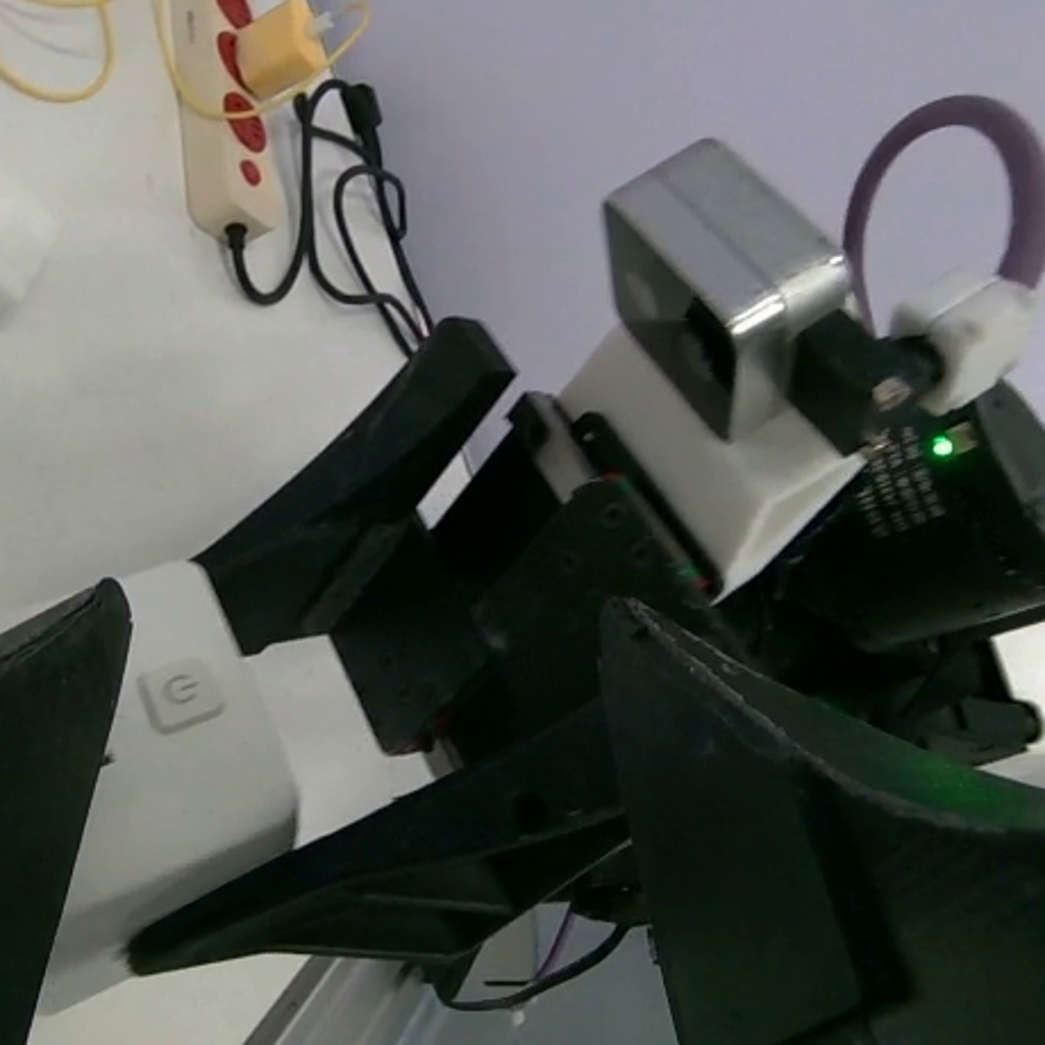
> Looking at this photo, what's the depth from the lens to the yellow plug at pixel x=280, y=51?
515 mm
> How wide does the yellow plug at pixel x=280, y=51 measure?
57 mm
